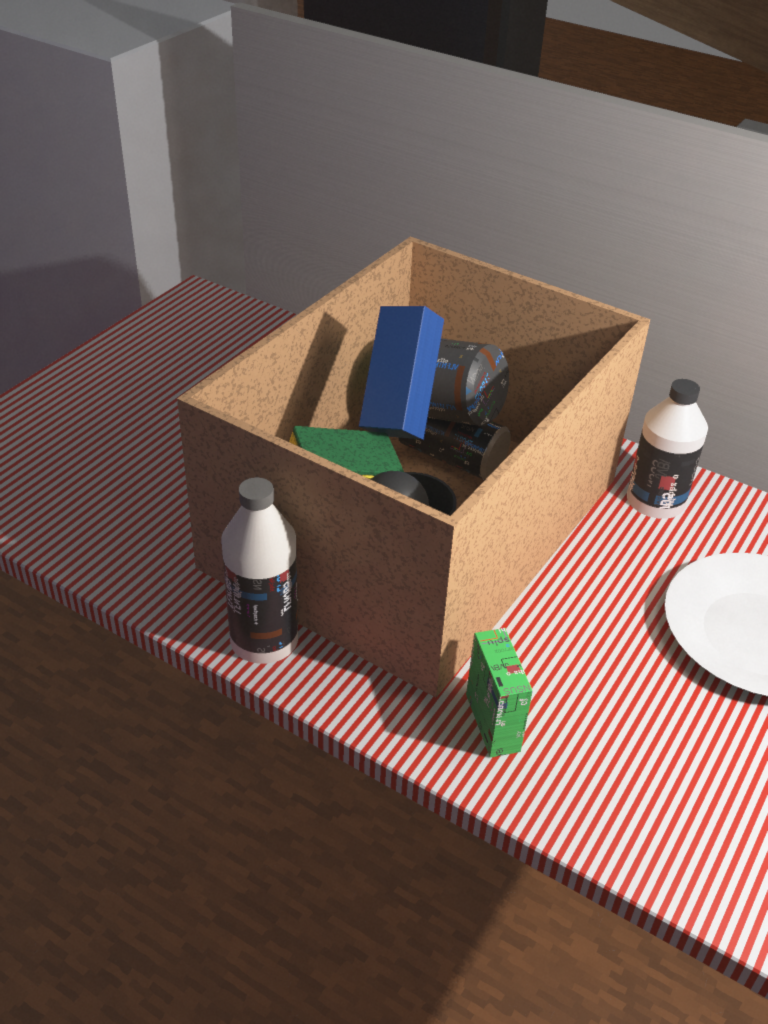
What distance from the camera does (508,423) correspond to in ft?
4.361

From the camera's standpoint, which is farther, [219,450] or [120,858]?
[120,858]

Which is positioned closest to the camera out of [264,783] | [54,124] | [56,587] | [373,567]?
[373,567]

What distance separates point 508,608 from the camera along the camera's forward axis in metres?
1.131

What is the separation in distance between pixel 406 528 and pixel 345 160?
2.563 feet

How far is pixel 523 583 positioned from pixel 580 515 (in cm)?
13.5

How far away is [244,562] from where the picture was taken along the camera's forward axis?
977mm

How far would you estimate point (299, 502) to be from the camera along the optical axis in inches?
39.22

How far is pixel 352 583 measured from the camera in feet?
3.340

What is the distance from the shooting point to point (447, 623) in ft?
3.221

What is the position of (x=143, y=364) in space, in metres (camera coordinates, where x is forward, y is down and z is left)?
(1.442, -0.194, 0.316)

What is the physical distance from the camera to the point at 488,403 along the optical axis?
3.916ft

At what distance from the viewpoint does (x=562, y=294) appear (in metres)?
1.185

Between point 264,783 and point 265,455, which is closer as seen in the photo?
point 265,455

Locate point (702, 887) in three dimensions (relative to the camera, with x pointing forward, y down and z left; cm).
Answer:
(90.3, 30.9, -26.2)

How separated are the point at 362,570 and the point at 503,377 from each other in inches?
12.98

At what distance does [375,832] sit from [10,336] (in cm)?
117.9
